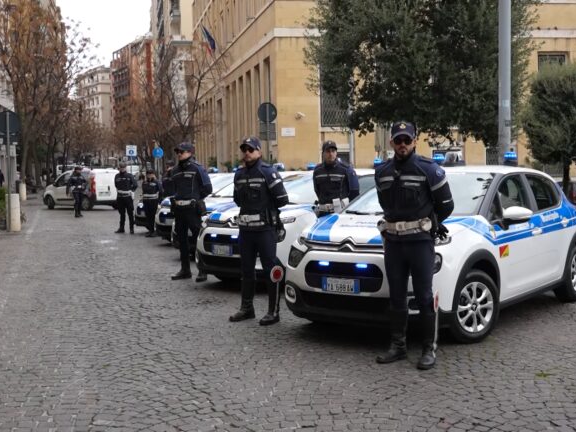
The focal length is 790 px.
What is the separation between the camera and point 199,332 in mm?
7561

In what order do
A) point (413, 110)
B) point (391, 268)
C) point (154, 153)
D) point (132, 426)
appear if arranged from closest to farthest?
point (132, 426)
point (391, 268)
point (413, 110)
point (154, 153)

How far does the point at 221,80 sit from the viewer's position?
54.4 meters

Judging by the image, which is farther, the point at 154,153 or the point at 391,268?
the point at 154,153

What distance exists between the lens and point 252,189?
793 centimetres

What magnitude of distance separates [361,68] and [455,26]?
2555 mm

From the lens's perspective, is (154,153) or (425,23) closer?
(425,23)

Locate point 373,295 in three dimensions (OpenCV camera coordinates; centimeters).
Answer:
(70, 65, 645)

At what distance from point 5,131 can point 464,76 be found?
462 inches

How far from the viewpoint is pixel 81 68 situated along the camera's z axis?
44.9 metres

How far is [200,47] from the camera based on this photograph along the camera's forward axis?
47.6 meters

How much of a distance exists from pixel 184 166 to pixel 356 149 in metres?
27.9

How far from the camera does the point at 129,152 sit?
5233 cm

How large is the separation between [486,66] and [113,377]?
1598 cm

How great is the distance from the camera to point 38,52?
41320 mm

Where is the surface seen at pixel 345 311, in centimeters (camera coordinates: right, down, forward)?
(48, 81, 663)

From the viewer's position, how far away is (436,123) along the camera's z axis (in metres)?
20.1

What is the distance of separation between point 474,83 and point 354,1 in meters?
3.59

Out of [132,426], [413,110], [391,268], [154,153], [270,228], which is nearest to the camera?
[132,426]

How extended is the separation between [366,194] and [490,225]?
145 cm

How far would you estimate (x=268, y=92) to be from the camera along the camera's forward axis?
40009 millimetres

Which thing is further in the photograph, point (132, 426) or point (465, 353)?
point (465, 353)

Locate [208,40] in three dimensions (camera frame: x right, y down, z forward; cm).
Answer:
(-460, -1016, 4557)
